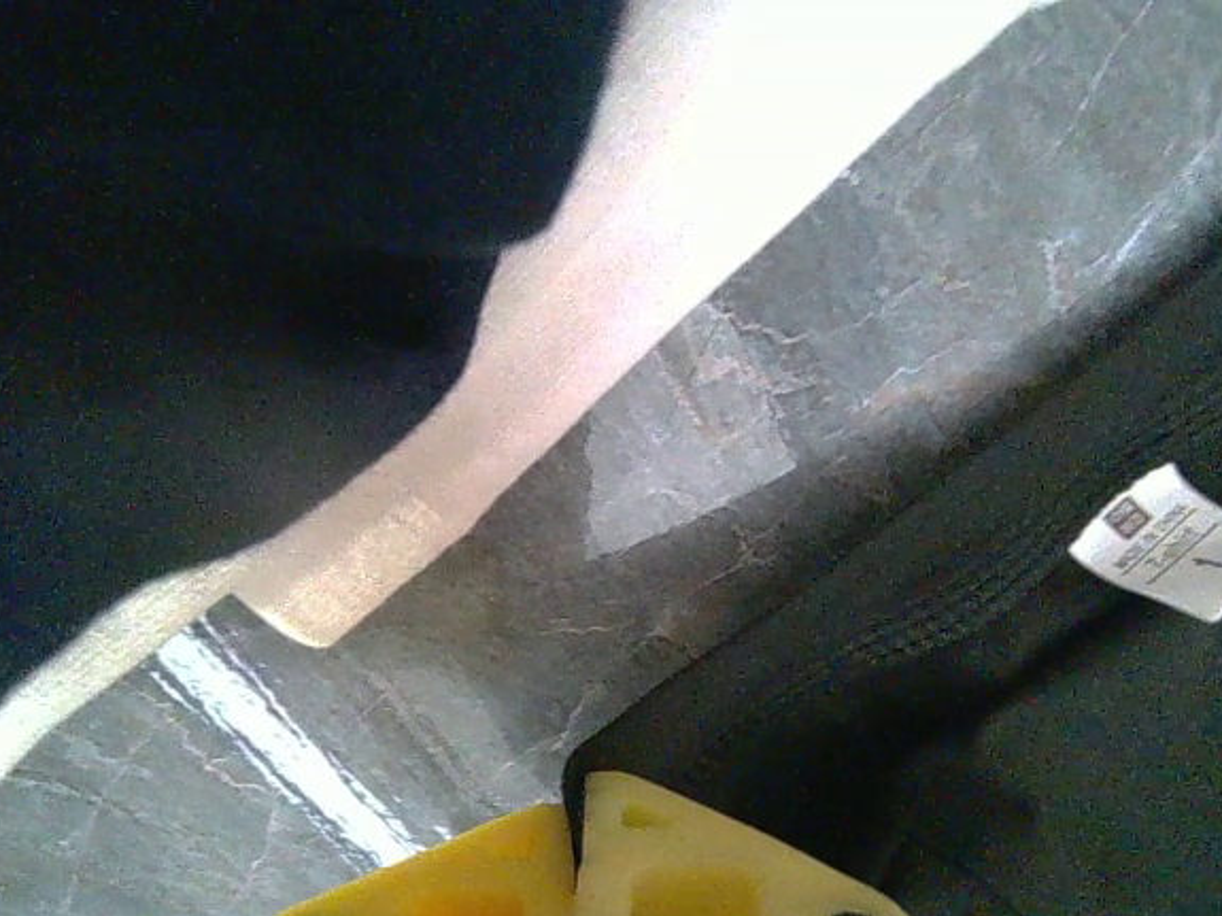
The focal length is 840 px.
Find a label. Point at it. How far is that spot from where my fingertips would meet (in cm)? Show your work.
Where the fingertips would meet: at (578, 821), depth ~ 9.4 cm
Label: at (1167, 543), depth ~ 10.2 cm
Ahead = object depth - fingertip depth = 10.2 - 9.4 = 0.8 cm
Right of the fingertips ~ 7.3 cm
Down from the fingertips ~ -3.1 cm
Total distance = sqrt(ahead**2 + right**2 + down**2) = sqrt(0.8**2 + 7.3**2 + (-3.1)**2) = 8.0 cm
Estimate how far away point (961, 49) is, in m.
0.080
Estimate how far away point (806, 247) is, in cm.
9.6
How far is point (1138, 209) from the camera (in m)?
0.103
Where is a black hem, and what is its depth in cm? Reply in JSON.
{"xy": [919, 681], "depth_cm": 10.7}
